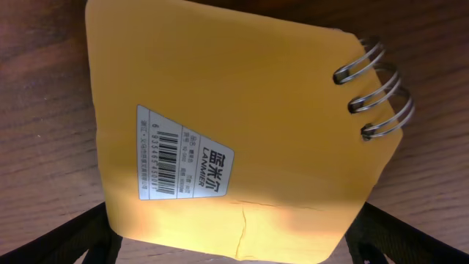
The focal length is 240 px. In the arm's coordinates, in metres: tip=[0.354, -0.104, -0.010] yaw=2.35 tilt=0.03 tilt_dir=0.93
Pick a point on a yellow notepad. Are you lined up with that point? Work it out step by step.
Yellow notepad: at (242, 166)
Where the gripper would land: (231, 218)
Gap right in the picture ≈ 0.003 m
Gap up in the picture ≈ 0.037 m
Picture right, in the arm's axes = (cos(yaw), sin(yaw)) = (cos(2.35), sin(2.35)) = (-0.703, 0.711)
Picture up, in the arm's axes = (-sin(yaw), cos(yaw)) = (-0.711, -0.703)
Move = gap right × picture right + gap up × picture up = 0.003 × (-0.703, 0.711) + 0.037 × (-0.711, -0.703) = (-0.028, -0.024) m
Target = tip + move = (0.354, -0.104) + (-0.028, -0.024) = (0.326, -0.128) m
Distance to move = √((-0.028)² + (-0.024)²) = 0.037 m
Lined up (within 0.02 m)? 0.037 ≥ 0.02, so no
